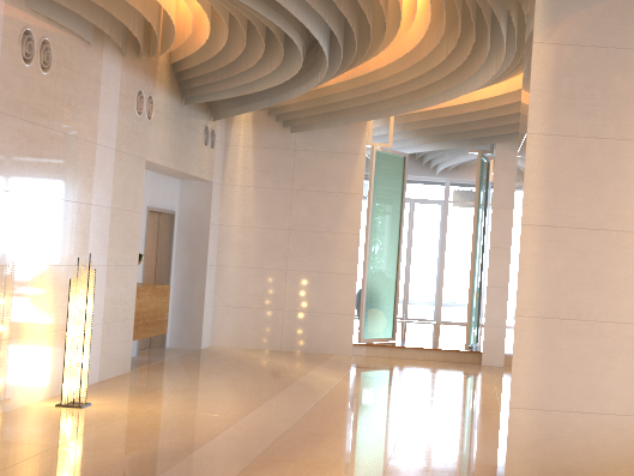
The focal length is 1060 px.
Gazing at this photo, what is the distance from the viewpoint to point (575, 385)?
7050 millimetres

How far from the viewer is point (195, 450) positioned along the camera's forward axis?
8.48 m

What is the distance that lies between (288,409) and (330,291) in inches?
253

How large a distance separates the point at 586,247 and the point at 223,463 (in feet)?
10.2

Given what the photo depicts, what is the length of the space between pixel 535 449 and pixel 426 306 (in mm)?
17336

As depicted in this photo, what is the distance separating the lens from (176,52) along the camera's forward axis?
14.0 meters

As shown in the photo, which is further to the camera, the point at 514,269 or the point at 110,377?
the point at 110,377

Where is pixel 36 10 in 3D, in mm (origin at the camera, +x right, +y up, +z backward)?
(-2477, 2037, -9974)

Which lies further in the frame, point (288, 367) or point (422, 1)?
point (288, 367)

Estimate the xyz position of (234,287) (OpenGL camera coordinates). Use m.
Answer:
(-1.30, -0.79, -17.45)

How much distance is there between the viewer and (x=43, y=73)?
33.7 feet

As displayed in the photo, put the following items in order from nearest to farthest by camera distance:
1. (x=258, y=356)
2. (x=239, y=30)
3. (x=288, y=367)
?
(x=239, y=30) → (x=288, y=367) → (x=258, y=356)

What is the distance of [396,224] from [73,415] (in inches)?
349

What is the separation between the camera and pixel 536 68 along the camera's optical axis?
714cm

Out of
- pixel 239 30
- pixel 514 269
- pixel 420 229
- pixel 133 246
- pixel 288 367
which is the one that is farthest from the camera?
pixel 420 229

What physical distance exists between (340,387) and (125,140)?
151 inches

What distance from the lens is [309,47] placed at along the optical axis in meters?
12.1

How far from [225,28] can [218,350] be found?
20.6 ft

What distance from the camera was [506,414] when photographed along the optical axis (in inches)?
292

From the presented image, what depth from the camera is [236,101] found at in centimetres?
1540

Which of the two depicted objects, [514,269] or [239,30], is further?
[239,30]

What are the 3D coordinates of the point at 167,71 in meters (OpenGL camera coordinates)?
(-1.90, 2.15, -14.13)

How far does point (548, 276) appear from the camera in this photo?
7095 millimetres
